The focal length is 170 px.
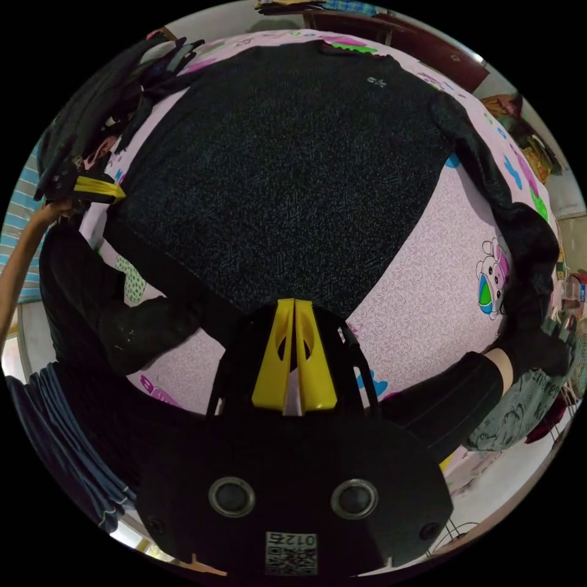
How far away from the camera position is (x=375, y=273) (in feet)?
0.680

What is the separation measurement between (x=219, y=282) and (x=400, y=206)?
27.1 cm

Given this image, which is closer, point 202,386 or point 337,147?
point 337,147

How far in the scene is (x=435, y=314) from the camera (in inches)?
8.21

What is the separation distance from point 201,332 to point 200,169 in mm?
265

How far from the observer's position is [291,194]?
0.668 feet

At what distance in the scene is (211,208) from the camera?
8.43 inches

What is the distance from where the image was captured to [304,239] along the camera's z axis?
8.25 inches

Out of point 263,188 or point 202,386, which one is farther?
point 202,386

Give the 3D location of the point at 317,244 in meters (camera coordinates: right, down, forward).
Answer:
(0.029, -0.071, 0.209)

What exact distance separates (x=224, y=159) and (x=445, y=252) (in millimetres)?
364

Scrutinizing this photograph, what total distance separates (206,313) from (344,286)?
197 mm

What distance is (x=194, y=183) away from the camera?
0.212 meters

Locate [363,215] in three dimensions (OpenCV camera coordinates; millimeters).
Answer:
(89, -110, 199)

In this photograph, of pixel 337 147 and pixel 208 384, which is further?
pixel 208 384

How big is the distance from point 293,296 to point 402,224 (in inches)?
6.97

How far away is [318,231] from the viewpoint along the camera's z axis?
0.207 meters

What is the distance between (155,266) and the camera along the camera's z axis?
234 mm

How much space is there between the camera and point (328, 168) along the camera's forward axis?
0.194 m

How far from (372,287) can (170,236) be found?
30.9 cm

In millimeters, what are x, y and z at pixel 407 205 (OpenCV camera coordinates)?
(157, -132, 189)
